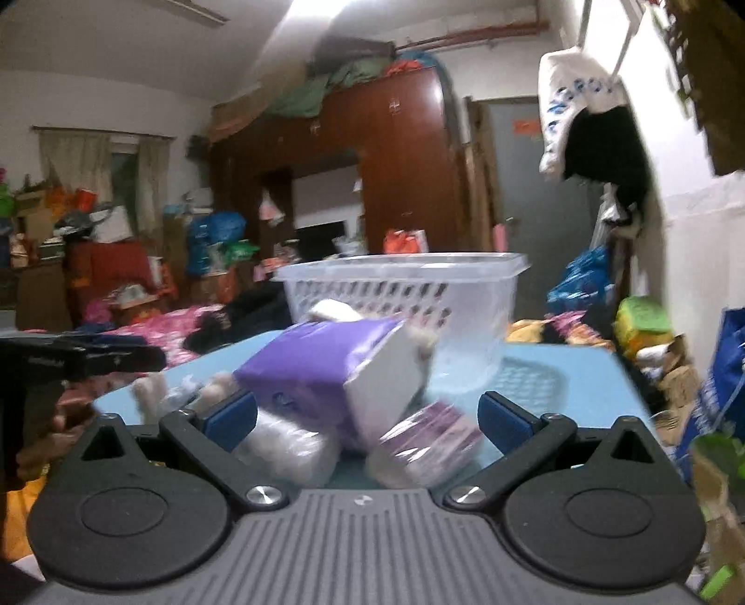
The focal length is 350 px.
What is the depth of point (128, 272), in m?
2.608
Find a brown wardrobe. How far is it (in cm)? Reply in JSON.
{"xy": [394, 127], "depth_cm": 248.6}
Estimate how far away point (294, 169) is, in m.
3.158
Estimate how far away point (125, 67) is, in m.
2.330
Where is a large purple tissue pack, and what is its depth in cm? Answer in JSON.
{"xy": [350, 379], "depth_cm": 20.6}
